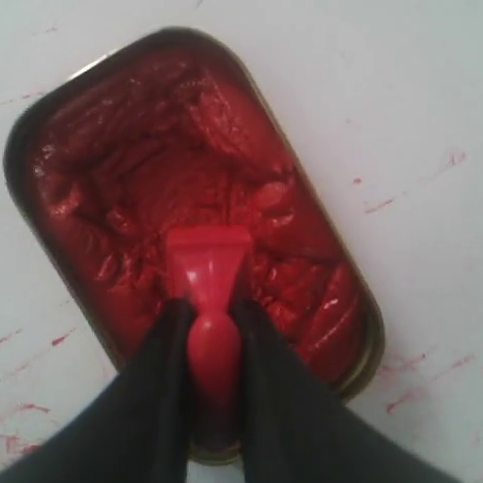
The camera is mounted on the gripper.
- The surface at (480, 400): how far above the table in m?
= 0.000
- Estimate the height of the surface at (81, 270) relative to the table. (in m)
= 0.016
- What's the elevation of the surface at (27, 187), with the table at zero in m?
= 0.016
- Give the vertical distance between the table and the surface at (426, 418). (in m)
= 0.000
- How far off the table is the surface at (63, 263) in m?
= 0.016
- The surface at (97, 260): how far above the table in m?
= 0.016
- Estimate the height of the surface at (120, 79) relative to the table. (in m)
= 0.018
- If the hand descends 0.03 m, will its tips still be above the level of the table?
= yes
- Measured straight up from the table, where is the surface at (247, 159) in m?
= 0.017
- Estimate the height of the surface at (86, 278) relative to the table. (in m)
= 0.016
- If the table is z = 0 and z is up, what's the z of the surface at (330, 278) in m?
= 0.017
